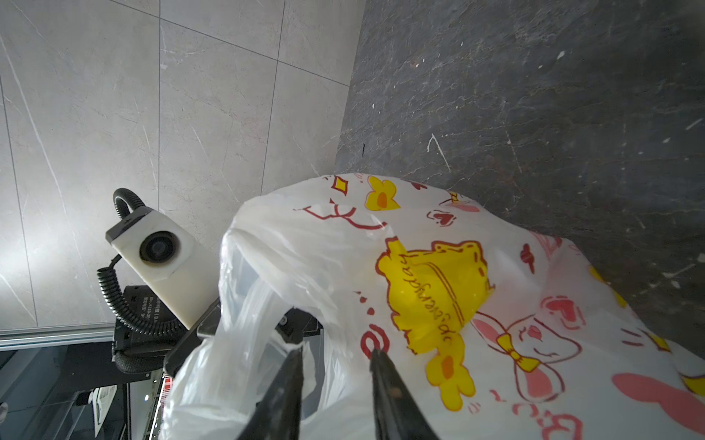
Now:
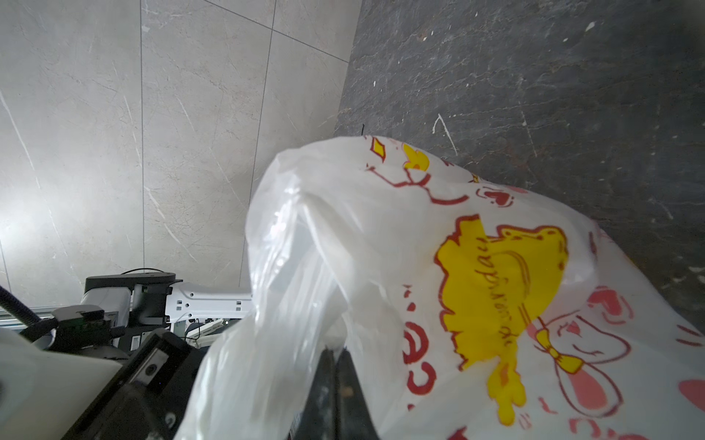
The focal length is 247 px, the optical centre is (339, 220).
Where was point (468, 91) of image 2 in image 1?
[458, 113]
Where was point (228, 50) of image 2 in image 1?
[237, 80]
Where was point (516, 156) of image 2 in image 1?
[503, 172]
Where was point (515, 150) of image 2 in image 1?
[502, 167]
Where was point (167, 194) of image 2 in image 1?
[180, 215]
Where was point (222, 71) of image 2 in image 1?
[232, 100]
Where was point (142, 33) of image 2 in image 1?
[160, 70]
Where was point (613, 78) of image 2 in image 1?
[583, 101]
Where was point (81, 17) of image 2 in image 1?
[108, 60]
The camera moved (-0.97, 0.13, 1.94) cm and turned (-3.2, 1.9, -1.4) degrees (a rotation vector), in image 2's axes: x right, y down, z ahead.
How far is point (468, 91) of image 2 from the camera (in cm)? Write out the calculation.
Same point in image 1: (458, 113)
Lens distortion: small, but non-square pixels can throw off triangulation
Depth by eye: about 30.4 cm
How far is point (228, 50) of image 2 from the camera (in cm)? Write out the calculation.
Same point in image 1: (237, 80)
Lens distortion: small, but non-square pixels can throw off triangulation
Depth by eye: about 55.5 cm
